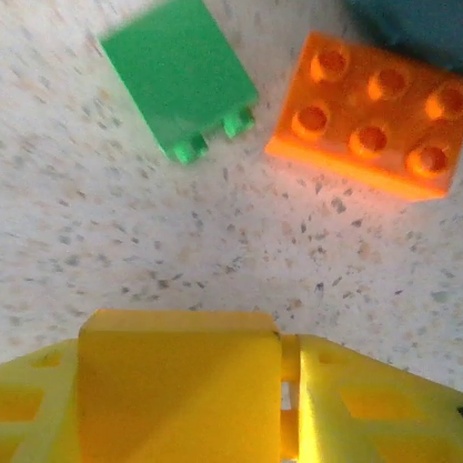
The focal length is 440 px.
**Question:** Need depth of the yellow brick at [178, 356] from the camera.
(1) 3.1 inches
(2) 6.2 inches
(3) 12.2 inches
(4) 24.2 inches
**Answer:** (1) 3.1 inches

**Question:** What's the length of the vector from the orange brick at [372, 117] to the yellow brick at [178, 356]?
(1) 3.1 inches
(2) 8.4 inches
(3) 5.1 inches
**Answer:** (1) 3.1 inches

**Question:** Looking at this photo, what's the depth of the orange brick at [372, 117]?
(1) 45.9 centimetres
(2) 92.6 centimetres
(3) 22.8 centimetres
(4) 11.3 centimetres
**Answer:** (4) 11.3 centimetres

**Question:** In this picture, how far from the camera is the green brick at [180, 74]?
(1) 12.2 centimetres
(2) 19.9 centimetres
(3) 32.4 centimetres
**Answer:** (1) 12.2 centimetres

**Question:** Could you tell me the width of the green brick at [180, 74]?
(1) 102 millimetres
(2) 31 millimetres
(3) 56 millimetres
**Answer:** (2) 31 millimetres

